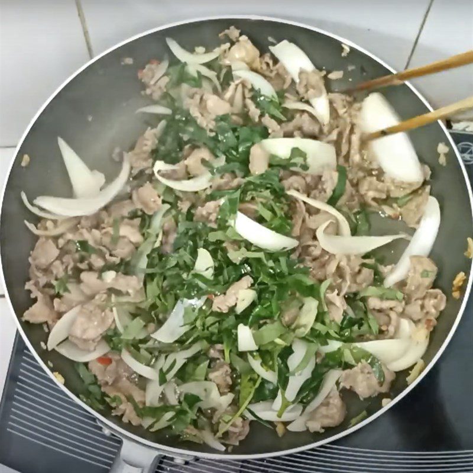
| the food in pan physical width | 9.9 inches |
| physical length of the stir-fried meat at (119, 386) | 1.8 inches |
| range the browned meat piece at (365, 380) to the sliced onion at (86, 202) | 7.9 inches |
